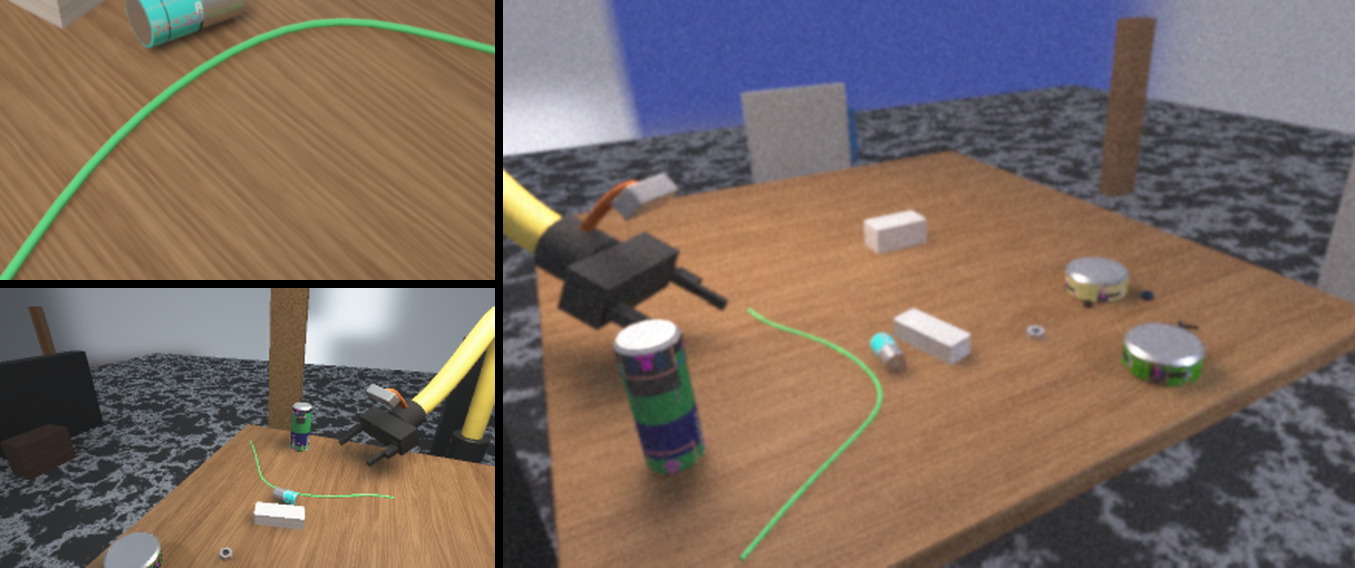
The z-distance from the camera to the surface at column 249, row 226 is 22.3 cm.
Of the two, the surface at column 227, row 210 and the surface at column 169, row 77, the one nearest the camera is the surface at column 227, row 210.
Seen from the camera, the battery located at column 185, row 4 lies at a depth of 27.6 cm.
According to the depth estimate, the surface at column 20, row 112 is 25.4 cm from the camera.
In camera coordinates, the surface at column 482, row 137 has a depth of 26.2 cm.
